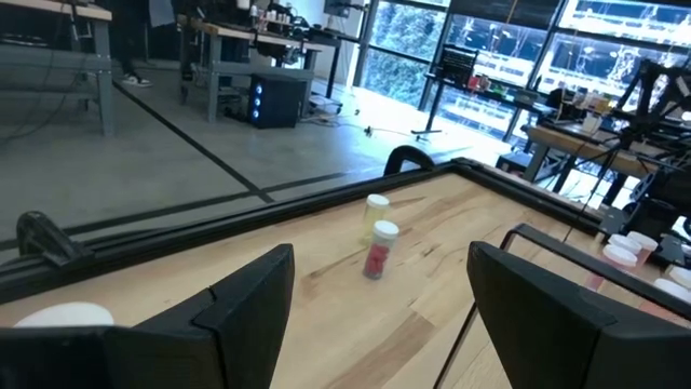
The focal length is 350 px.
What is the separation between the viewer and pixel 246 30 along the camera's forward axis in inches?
111.64

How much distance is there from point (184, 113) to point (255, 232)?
10.192 ft

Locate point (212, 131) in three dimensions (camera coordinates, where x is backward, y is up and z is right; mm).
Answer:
(-2894, 545, -1132)

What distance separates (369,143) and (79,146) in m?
2.297

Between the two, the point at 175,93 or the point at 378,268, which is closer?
the point at 378,268

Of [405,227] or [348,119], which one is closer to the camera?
[405,227]

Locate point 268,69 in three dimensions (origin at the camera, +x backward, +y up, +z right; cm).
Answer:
(-314.3, 114.6, -72.3)

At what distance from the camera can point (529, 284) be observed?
7.5cm

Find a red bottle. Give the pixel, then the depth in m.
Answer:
(378, 252), 0.376 m

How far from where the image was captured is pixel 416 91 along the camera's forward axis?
4.423 metres

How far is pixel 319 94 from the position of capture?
14.655ft

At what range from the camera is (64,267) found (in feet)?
0.938

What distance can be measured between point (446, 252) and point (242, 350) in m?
0.434

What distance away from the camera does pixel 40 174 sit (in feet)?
5.821

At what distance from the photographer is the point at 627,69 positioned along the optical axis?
3137 mm

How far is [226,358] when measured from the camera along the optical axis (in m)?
0.062

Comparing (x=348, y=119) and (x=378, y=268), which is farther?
(x=348, y=119)

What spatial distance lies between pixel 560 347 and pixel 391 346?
0.262 meters
